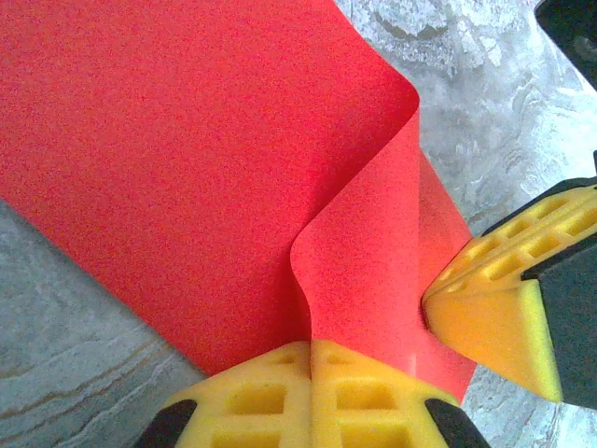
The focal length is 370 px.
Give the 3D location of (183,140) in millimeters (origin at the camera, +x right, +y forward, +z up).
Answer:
(-27, 81, 19)

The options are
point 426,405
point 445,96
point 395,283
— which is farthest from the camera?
point 445,96

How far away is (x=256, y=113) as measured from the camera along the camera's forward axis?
0.09 m

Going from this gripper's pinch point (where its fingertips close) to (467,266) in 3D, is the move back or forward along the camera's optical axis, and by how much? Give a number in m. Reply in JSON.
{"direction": "forward", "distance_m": 0.030}

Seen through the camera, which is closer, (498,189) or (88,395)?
(88,395)

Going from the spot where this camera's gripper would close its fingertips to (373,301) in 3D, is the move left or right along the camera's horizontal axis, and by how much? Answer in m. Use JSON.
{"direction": "right", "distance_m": 0.020}

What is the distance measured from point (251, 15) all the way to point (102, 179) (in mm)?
55

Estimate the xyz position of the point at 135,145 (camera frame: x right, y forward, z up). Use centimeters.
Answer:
(-3.5, 7.6, 1.6)

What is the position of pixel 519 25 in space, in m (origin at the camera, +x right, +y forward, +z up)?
(0.104, 0.174, 0.095)

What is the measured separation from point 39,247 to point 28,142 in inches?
0.76

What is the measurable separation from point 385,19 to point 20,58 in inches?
4.09

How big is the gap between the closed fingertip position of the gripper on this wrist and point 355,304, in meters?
0.02

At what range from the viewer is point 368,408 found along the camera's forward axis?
0.238 ft

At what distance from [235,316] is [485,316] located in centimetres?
7.0

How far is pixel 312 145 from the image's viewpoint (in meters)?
0.10

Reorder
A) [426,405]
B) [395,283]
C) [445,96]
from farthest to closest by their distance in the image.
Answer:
1. [445,96]
2. [395,283]
3. [426,405]

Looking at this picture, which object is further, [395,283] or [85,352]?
[395,283]

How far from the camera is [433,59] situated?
13.5 cm

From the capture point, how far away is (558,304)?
9.0 cm

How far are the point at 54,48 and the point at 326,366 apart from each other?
0.08 metres

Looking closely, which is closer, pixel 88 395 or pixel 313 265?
pixel 88 395

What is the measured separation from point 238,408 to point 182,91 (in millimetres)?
68

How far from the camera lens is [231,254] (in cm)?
8.6

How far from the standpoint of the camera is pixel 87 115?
0.07 m

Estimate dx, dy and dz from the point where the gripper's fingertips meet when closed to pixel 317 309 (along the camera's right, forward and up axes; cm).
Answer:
(0.3, 0.7, 1.2)

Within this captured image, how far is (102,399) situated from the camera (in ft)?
0.23

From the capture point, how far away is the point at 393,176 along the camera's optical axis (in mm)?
118
